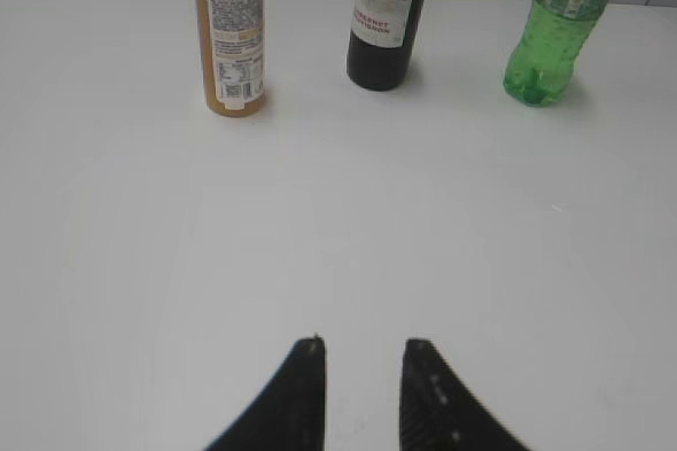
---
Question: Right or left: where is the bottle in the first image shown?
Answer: Right.

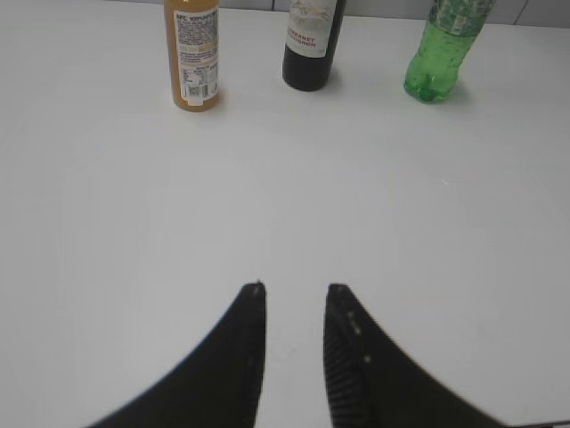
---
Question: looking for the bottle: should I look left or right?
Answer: Left.

